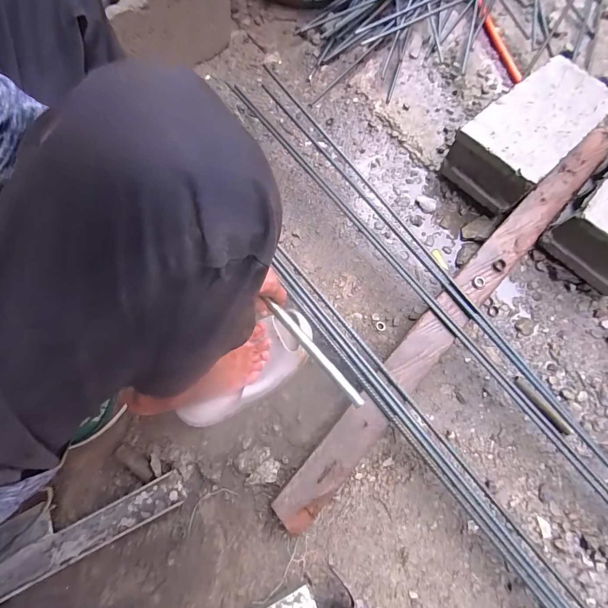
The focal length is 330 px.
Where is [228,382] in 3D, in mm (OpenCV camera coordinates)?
(-134, 140, 611)

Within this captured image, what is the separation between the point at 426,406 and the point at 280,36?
106.5 centimetres

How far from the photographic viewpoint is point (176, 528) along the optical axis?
1.916ft

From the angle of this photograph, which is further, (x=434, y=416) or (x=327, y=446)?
(x=434, y=416)

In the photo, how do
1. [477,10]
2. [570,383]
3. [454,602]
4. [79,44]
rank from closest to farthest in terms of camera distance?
1. [79,44]
2. [454,602]
3. [570,383]
4. [477,10]

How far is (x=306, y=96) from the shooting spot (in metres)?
0.896

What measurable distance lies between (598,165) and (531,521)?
2.544 ft

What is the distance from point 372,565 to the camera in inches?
22.85

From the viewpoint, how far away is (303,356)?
0.631 meters

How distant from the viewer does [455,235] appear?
0.773m

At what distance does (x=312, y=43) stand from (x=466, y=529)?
1235mm

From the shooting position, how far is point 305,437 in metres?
0.617

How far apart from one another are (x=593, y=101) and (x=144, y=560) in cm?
125.3

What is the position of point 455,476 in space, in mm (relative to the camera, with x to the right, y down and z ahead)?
(259, 292, 570)

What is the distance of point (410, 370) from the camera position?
623 millimetres

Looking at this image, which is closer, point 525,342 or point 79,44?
point 79,44

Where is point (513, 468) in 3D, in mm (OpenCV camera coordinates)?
(399, 310, 631)

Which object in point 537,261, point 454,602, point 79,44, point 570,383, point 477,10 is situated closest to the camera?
point 79,44

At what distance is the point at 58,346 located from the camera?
192 mm

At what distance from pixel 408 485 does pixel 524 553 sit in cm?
19.3

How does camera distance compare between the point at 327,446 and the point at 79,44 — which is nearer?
the point at 79,44

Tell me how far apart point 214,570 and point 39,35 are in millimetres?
759

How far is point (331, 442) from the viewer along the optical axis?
0.579 metres
